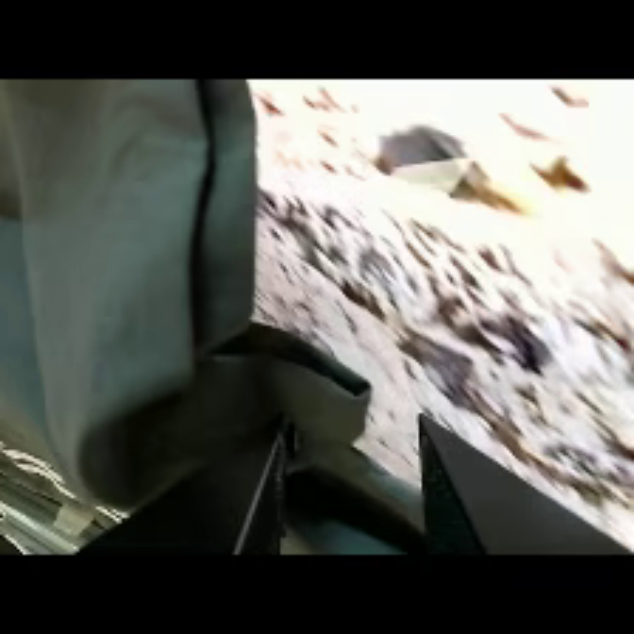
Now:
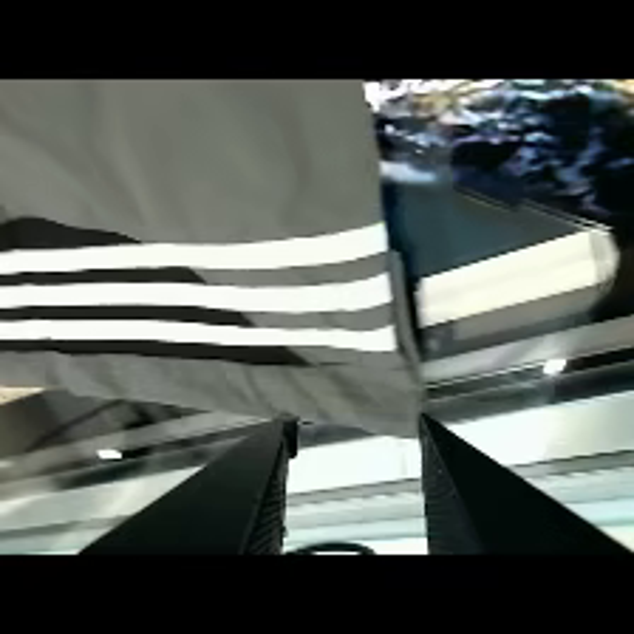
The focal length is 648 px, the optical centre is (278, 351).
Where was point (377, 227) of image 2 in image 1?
out of view
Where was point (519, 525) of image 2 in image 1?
on the gripper
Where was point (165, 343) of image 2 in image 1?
out of view
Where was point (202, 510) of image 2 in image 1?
on the gripper
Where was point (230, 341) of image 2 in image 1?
out of view
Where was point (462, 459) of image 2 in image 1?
on the gripper
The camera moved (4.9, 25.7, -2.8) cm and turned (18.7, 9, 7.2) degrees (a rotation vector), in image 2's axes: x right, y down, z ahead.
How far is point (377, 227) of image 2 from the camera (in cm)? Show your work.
In image 1: out of view, so can't triangulate
Depth ~ 22.1 cm
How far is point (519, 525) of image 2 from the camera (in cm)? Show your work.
In image 1: it moves with the camera, so can't triangulate
Depth ~ 10.6 cm
